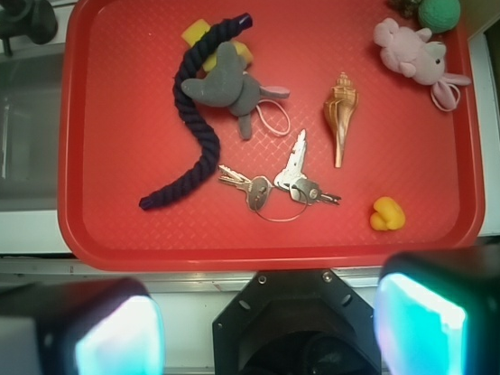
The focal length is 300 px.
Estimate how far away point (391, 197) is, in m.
0.290
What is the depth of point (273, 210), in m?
0.287
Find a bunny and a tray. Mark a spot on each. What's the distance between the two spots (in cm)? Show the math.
Bunny: at (411, 51), depth ~ 26.4 cm
Tray: at (115, 231), depth ~ 28.3 cm
Offset in the image plane ~ 32.4 cm
Depth offset = 28.3 - 26.4 = 1.9 cm
Distance = sqrt(offset in the image plane**2 + depth offset**2) = sqrt(32.4**2 + 1.9**2) = 32.5 cm
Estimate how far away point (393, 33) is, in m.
0.265
